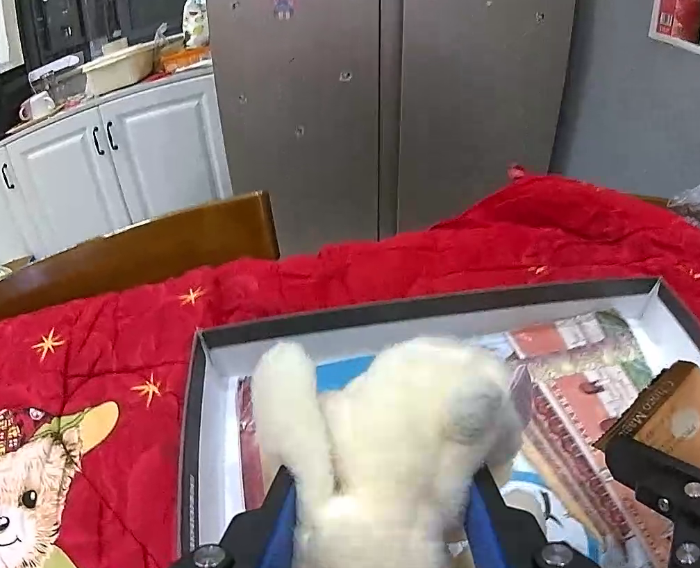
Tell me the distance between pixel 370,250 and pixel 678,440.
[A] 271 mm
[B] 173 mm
A
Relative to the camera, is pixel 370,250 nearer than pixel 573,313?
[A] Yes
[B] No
B
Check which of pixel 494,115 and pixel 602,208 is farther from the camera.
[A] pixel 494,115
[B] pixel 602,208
A
